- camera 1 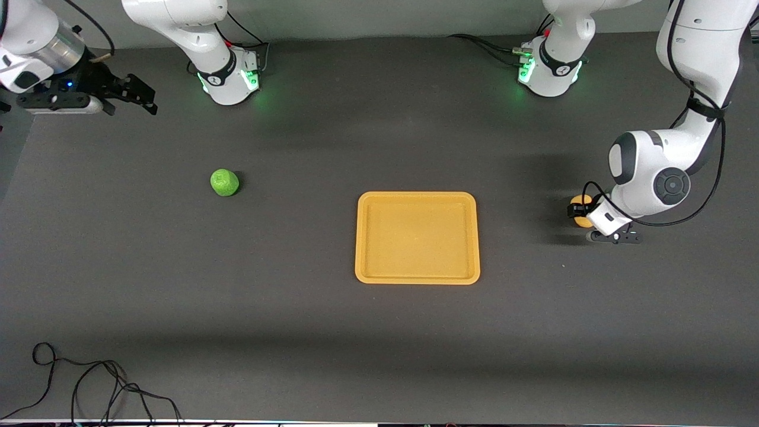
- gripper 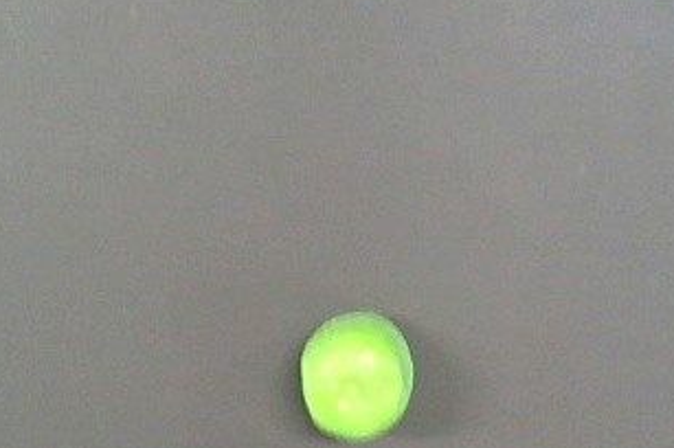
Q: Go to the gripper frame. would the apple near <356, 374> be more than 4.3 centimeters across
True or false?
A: true
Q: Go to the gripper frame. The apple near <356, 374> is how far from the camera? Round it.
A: Close to 50 centimeters.
